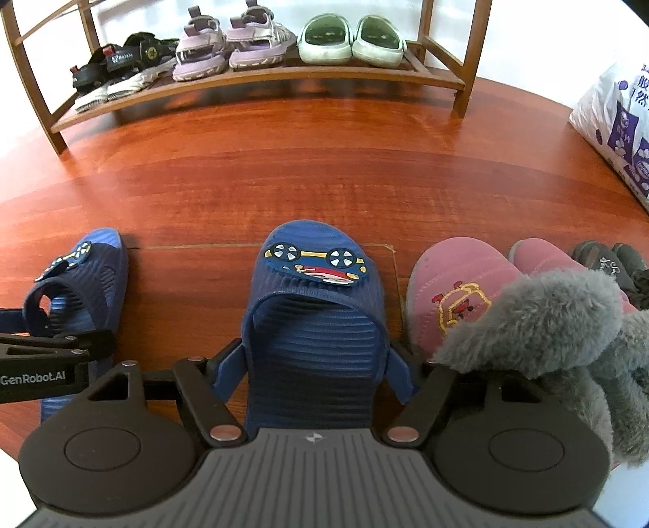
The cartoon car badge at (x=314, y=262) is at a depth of 5 in.
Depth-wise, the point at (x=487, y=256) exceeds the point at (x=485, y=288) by 1 in.
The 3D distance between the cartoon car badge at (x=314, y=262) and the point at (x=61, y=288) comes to 7 in.
